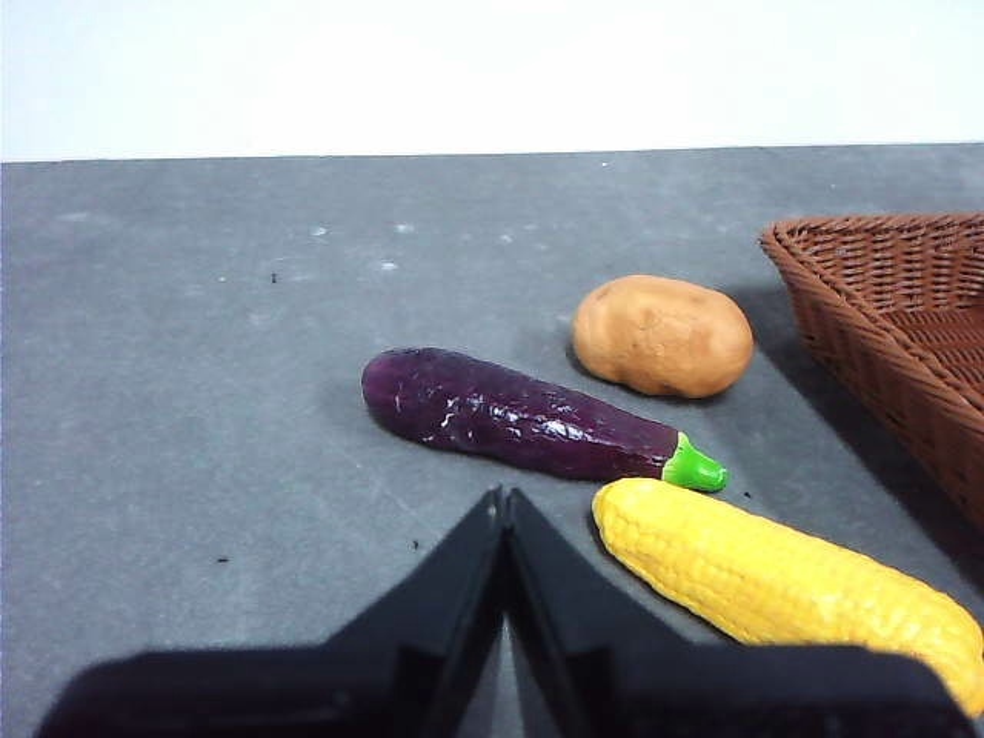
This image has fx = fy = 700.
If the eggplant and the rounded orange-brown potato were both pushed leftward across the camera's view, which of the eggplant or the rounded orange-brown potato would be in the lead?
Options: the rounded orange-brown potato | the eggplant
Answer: the eggplant
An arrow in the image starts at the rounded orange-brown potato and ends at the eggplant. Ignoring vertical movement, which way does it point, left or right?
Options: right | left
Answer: left
